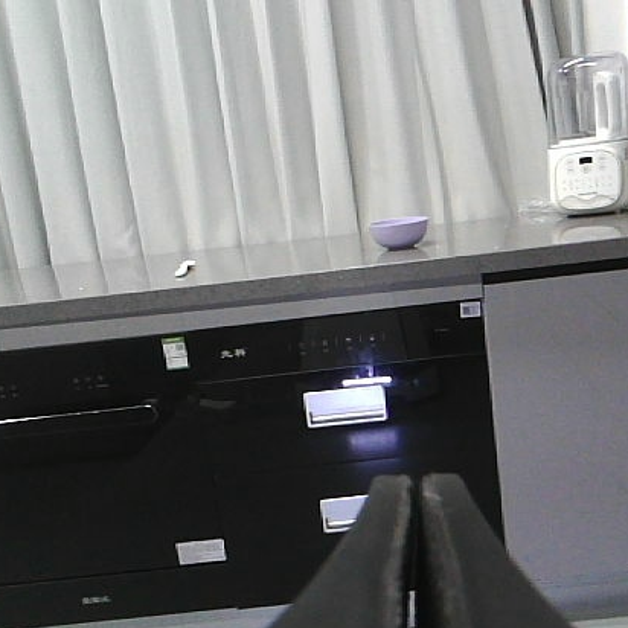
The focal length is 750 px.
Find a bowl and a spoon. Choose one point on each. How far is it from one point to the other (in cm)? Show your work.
Bowl: pixel (400, 232), depth ≈ 157.7 cm
Spoon: pixel (183, 270), depth ≈ 165.1 cm
Gap across the image ≈ 47.9 cm
Depth gap = 165.1 - 157.7 = 7.4 cm
Total distance = sqrt(gap across the image^2 + depth gap^2) = sqrt(47.9^2 + 7.4^2) = 48.5 cm
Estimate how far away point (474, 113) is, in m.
1.975
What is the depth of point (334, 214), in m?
2.051
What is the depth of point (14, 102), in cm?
202.6
